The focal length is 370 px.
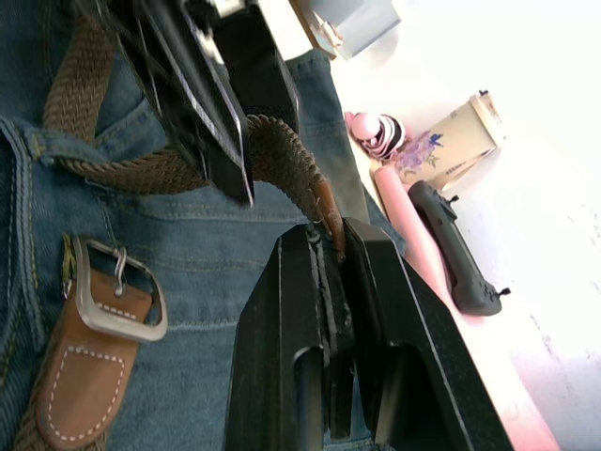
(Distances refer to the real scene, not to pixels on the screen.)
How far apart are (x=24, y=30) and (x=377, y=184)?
0.449 metres

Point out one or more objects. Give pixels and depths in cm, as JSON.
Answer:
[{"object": "buckle", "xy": [113, 291], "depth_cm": 12.8}]

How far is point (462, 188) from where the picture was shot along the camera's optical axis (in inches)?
23.61

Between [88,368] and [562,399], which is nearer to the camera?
[88,368]

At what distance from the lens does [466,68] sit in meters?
0.642

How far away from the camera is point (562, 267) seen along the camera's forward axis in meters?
0.495

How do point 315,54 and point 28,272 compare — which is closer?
point 28,272

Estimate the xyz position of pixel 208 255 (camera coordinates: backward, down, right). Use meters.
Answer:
(-0.220, 0.020, -0.054)

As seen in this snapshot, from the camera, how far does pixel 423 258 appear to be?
0.482m

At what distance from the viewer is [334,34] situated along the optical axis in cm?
72.7

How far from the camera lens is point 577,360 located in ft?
1.509

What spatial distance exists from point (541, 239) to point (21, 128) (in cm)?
59.1

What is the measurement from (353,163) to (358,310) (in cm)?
32.3

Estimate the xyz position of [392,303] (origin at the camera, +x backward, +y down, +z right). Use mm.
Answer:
(-62, 14, 16)

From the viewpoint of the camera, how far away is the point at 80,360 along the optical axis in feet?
0.367

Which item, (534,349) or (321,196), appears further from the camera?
(534,349)

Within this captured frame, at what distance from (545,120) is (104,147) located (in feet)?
1.993

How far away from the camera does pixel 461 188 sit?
1.971 feet
